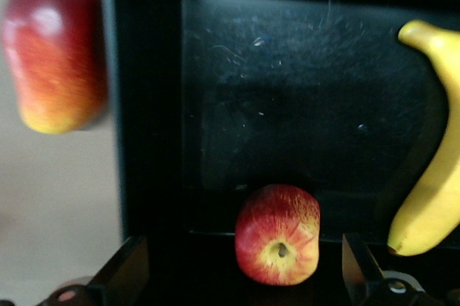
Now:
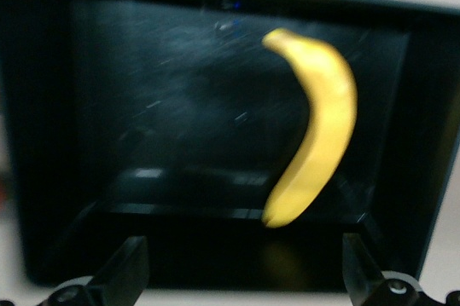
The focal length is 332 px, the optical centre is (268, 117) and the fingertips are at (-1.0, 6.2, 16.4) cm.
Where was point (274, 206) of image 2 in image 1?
[407, 230]
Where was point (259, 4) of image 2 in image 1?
out of view
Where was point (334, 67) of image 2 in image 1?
out of view
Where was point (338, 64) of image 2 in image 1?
out of view
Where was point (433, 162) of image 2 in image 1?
out of view
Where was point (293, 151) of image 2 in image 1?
[421, 167]
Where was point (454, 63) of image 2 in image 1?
out of view
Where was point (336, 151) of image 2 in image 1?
out of view
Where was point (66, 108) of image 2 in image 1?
[174, 117]
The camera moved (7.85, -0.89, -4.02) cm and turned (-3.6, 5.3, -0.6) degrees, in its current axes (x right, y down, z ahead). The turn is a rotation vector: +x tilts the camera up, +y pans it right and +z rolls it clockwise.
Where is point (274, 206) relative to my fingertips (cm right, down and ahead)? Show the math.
Match in image 1: (407, 230)
Lens distortion: small
Corrected for the turn = (407, 230) rotated by (3.6, -5.3, 0.6) degrees = (369, 205)
Disparity in x = 369 − 274 = 95 px
Pixels from centre = 369 − 268 = 101 px
Depth = (focal length × move right − pixels from centre × move ahead) / disparity = (332 × 7.85 − 101 × (-4.02)) / 95 = (2606.2 − (-406.02)) / 95 = 3012.22 / 95 = 31.7 cm
Right of the camera = (x − centre x) × depth / focal length = (274 − 268) × 31.7 / 332 = 0.6 cm
Down from the camera = (y − centre y) × depth / focal length = (206 − 117) × 31.7 / 332 = 8.5 cm
From the fingertips = (right, down, depth) − fingertips = (0.6, 8.5, 31.7) − (-1.0, 6.2, 16.4) = (1.6, 2.3, 15.3) cm
Would the fingertips close on that exact spot? no
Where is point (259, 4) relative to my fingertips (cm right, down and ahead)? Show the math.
Match in image 1: out of view, so can't triangulate
Estimated depth ≈ 28.8 cm
Right of the camera = (x − centre x) × depth / focal length = (259 − 268) × 28.8 / 332 = -0.8 cm
Down from the camera = (y − centre y) × depth / focal length = (4 − 117) × 28.8 / 332 = -9.8 cm
From the fingertips = (right, down, depth) − fingertips = (-0.8, -9.8, 28.8) − (-1.0, 6.2, 16.4) = (0.2, -16.0, 12.4) cm
Would the fingertips close on that exact spot? no
